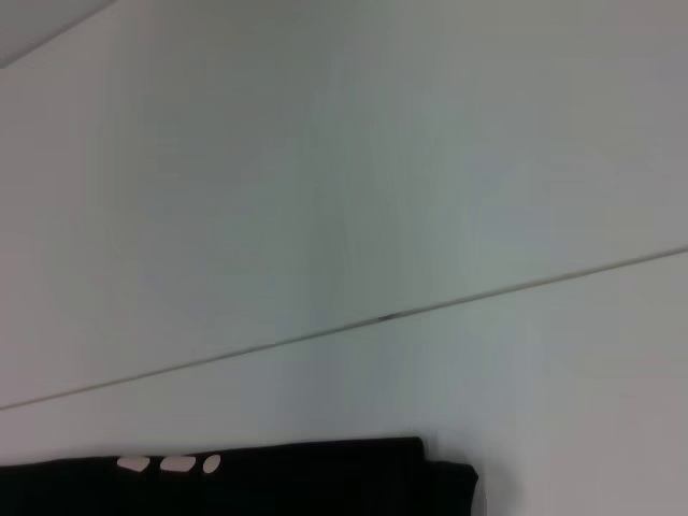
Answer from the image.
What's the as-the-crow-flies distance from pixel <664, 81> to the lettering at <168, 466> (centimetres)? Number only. 41.5
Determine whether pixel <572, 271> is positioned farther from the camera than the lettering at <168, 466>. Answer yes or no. No.
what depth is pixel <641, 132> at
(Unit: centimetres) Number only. 39.6
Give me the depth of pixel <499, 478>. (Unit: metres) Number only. 0.342
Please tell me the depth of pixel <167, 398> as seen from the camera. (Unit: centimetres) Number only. 49.8
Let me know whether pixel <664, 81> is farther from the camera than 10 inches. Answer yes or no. Yes.
